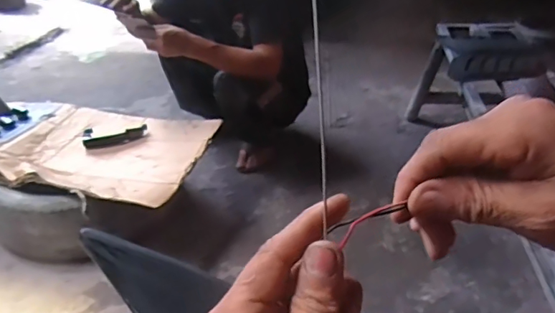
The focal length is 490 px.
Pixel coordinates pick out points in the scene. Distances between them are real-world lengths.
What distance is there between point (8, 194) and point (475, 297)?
3.699 ft

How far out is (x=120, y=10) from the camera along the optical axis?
1302mm

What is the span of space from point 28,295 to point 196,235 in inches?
18.07

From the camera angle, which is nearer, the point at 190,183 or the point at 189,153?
the point at 189,153

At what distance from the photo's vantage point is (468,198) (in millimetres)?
246

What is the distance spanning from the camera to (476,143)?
23.6 centimetres

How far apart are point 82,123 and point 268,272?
1451mm

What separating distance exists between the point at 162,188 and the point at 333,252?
993 millimetres

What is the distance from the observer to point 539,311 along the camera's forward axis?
1031 millimetres

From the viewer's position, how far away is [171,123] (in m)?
1.484

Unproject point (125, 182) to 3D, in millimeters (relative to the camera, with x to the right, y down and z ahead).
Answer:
(-391, 68, 1277)

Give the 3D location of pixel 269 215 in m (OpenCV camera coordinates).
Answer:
(-0.024, 0.171, 1.446)

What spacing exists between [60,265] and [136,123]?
0.486 metres

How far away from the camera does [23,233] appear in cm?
120.4

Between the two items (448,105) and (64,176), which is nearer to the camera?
(64,176)

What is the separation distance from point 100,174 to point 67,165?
0.338 ft

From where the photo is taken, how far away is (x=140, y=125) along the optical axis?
148.1 cm

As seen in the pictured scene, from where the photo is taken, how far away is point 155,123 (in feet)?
4.905

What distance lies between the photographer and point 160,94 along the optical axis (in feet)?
7.752

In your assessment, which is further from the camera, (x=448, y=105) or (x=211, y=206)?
(x=448, y=105)

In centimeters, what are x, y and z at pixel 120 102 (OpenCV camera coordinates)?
(-75.6, -26.0, 237.5)

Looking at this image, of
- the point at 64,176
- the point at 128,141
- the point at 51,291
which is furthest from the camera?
the point at 128,141

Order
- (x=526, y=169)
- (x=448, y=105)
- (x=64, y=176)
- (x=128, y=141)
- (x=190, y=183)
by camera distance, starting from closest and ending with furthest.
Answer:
1. (x=526, y=169)
2. (x=64, y=176)
3. (x=128, y=141)
4. (x=190, y=183)
5. (x=448, y=105)
